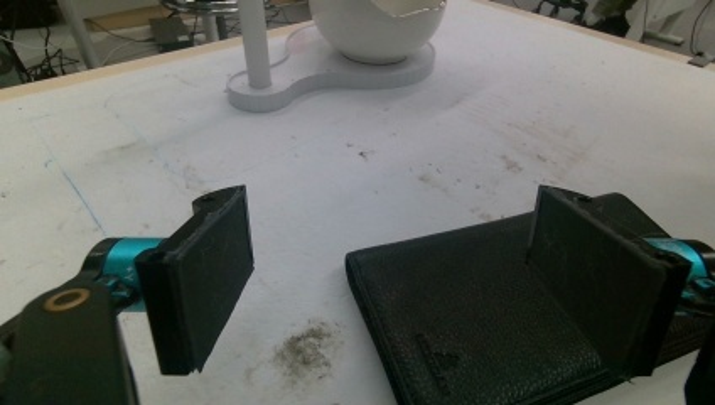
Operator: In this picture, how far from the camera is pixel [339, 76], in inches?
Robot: 14.1 in
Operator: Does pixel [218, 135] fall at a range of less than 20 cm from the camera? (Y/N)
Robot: N
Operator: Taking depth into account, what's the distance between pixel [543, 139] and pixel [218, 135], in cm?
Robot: 27.5 cm
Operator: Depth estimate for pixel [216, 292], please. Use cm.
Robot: 8.1 cm
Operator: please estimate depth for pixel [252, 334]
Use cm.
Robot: 16.5 cm
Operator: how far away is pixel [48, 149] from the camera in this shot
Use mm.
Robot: 258 mm
